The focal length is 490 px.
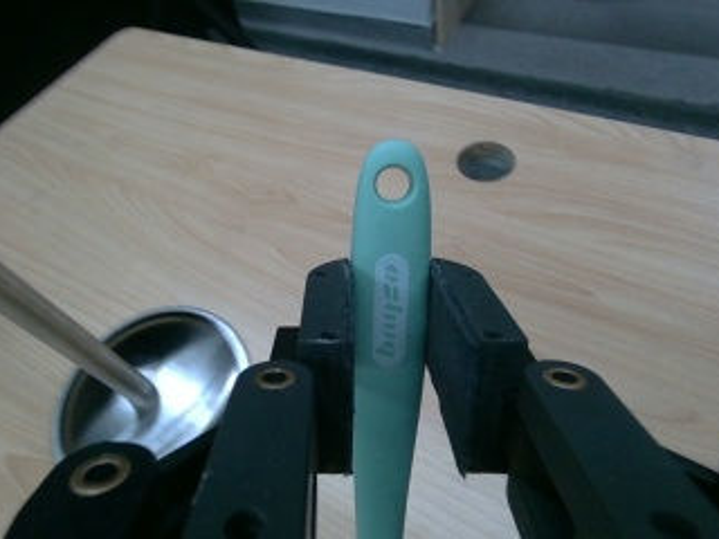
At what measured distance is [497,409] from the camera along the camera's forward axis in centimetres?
7.9

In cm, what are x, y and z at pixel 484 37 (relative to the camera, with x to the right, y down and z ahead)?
(40.8, -76.2, 160.3)

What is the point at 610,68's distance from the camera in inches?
56.22

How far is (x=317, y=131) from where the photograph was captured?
0.48m

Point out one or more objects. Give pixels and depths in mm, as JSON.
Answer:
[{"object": "handle", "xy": [389, 212], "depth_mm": 98}]

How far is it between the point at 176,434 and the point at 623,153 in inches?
15.87

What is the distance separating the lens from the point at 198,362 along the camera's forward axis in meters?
0.35

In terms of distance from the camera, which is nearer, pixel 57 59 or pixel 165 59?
pixel 165 59

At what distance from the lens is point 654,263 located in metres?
0.34

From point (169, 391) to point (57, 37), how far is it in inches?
65.53

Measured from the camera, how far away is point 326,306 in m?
0.09

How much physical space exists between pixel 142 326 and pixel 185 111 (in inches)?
11.02

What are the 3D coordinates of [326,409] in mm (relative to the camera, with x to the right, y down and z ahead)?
(-5, 22, 78)

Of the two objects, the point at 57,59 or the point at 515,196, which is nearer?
the point at 515,196

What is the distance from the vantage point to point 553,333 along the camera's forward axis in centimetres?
32.8

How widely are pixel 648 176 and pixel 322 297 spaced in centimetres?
38.5

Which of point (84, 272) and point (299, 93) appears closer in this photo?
point (84, 272)

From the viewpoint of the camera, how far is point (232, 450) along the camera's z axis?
0.06 meters
